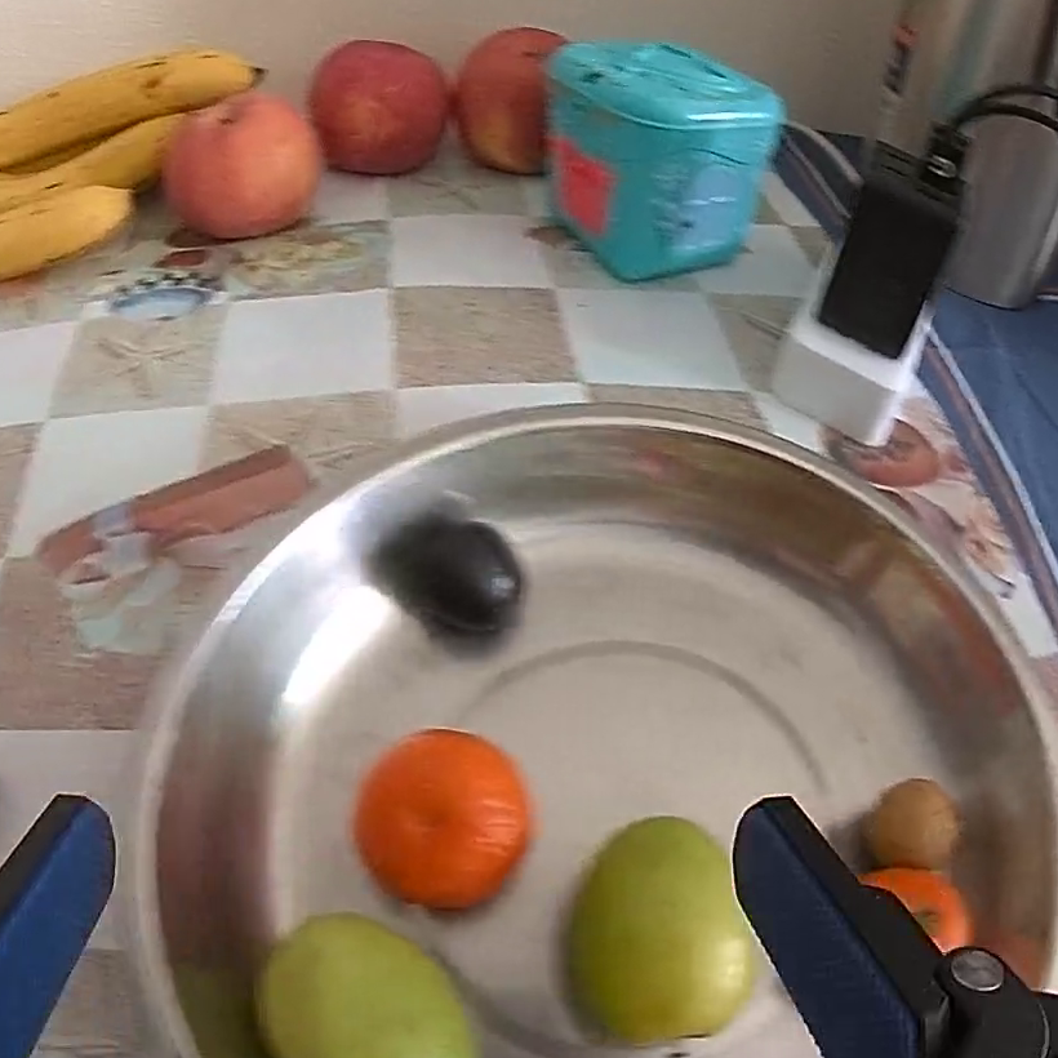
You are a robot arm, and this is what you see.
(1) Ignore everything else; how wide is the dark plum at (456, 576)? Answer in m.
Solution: 0.040
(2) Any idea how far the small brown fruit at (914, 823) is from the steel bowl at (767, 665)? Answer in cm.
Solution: 6.4
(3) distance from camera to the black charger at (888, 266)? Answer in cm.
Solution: 21.2
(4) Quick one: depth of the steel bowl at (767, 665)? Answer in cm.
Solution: 20.8
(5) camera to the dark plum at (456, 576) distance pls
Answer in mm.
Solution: 209
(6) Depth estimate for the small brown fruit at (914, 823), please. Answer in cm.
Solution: 15.9
